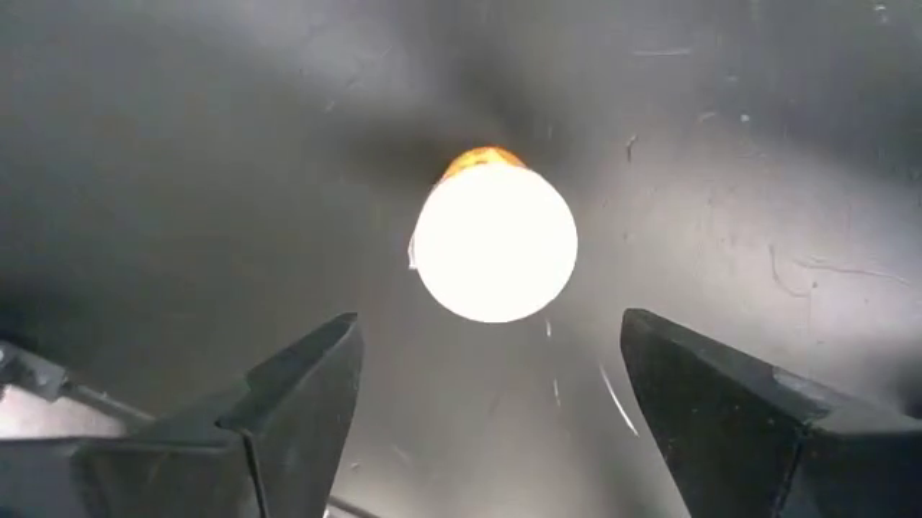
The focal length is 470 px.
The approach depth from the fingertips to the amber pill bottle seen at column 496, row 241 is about 0.9 in.
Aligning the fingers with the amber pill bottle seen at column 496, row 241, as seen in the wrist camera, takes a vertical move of 0.6 in up.
